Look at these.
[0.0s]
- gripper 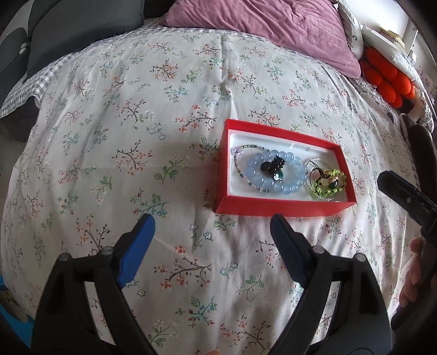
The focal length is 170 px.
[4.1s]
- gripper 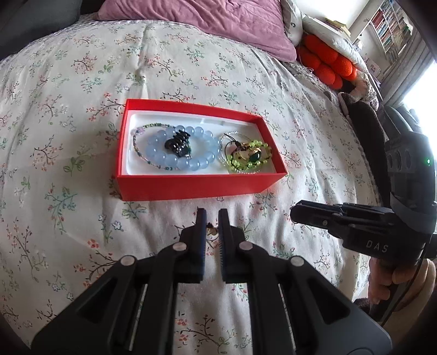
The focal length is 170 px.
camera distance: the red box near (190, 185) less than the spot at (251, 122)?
yes
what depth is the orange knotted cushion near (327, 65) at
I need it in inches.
23.9
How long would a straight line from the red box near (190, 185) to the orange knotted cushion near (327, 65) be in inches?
38.9
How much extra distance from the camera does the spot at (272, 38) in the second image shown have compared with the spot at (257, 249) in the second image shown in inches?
16.6
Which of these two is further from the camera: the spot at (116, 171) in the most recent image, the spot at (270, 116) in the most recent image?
spot at (270, 116) in the most recent image
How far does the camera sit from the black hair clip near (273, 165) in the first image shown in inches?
6.5
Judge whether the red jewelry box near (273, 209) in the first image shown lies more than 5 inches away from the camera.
yes
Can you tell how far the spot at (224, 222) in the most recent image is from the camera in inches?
4.0
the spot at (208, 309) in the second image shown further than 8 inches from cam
no
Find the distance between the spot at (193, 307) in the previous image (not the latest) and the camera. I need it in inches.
5.2
